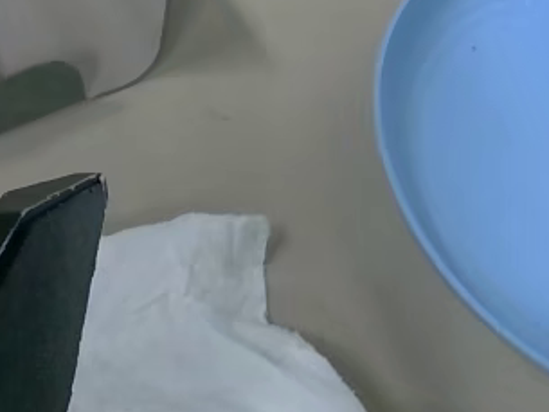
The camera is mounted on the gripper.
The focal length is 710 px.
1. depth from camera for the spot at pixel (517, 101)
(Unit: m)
Roughly 0.265 m.
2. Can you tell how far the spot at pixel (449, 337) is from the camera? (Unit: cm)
I'd say 22.2 cm.
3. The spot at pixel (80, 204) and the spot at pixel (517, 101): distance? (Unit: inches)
Approximately 8.3 in.
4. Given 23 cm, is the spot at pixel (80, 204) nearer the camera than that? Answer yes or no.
yes
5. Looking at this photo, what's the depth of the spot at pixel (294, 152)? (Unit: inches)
It's 9.5 in away.
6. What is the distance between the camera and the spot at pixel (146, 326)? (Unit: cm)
Depth: 20.8 cm.
